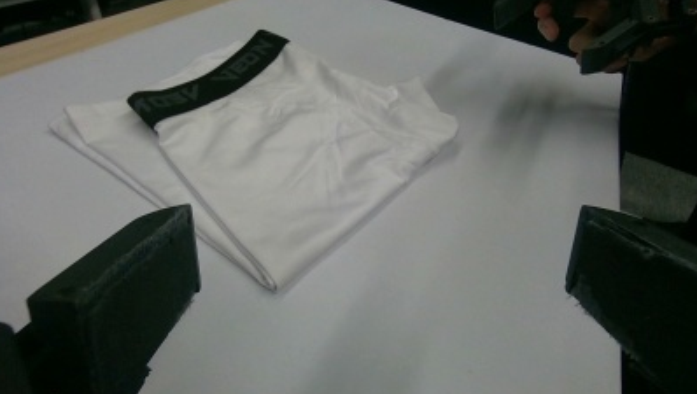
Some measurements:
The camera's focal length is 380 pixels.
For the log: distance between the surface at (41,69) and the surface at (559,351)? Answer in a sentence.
They're about 46.5 cm apart.

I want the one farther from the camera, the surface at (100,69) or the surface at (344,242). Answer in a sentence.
It would be the surface at (100,69).

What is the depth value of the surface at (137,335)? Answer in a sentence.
It's about 6.5 cm away.

